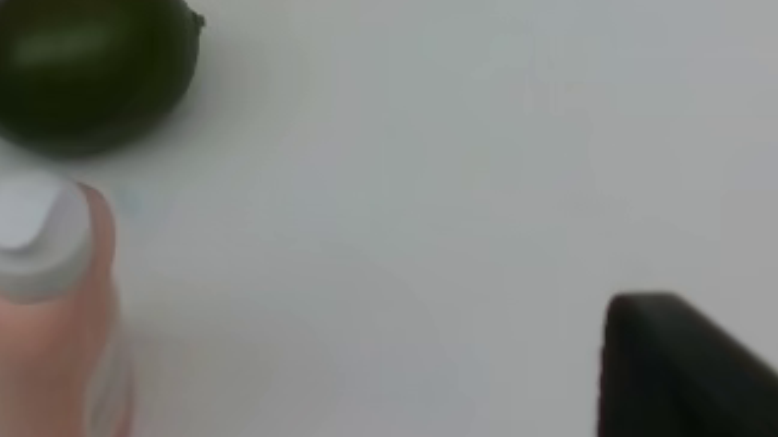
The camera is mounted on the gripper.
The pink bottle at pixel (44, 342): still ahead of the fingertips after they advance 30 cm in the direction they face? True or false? False
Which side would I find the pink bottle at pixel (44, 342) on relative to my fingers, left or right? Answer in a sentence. To grasp the pink bottle at pixel (44, 342), the jaws have to slide left.
